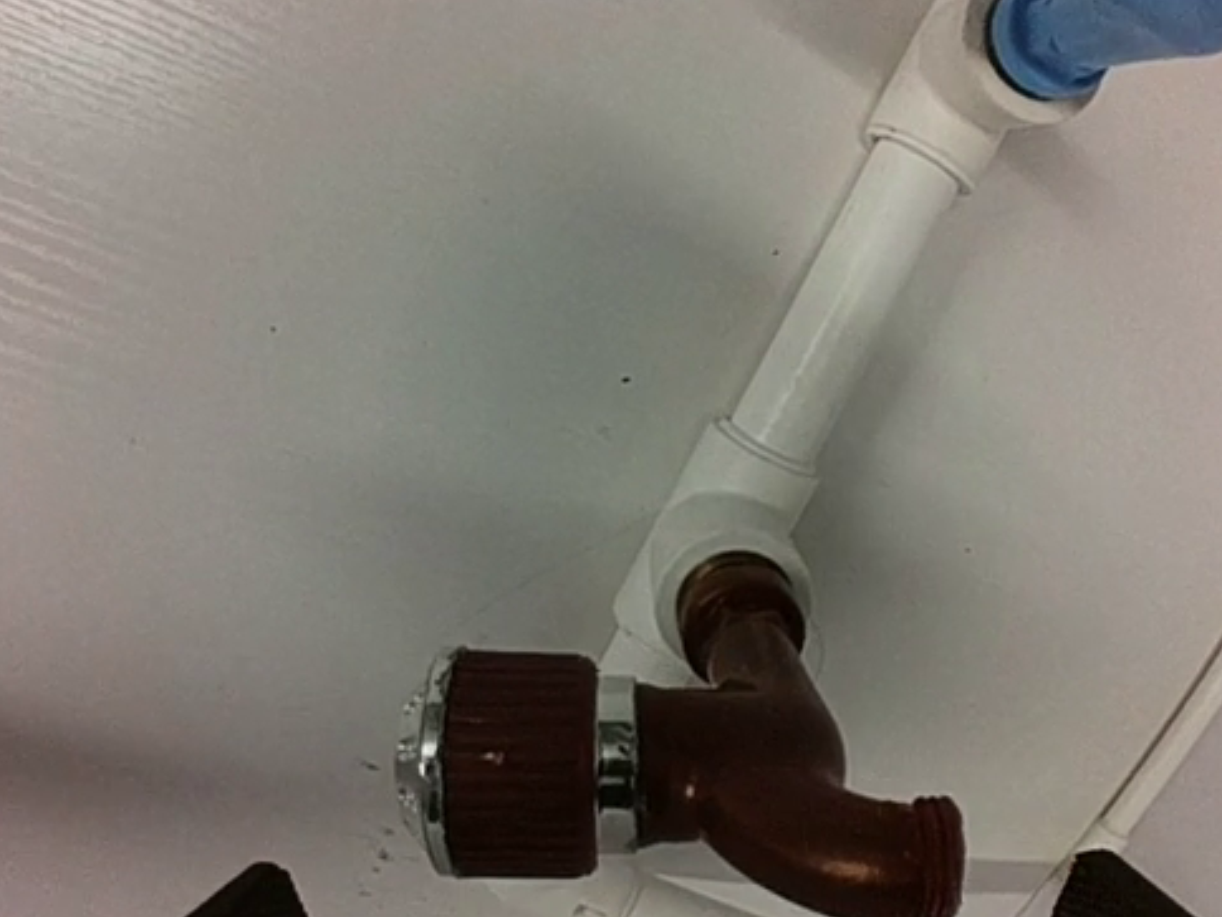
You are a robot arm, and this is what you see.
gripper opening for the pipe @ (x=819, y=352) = 2 centimetres
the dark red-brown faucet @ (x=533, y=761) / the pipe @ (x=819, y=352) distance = 14 centimetres
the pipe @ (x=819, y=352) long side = 9 centimetres
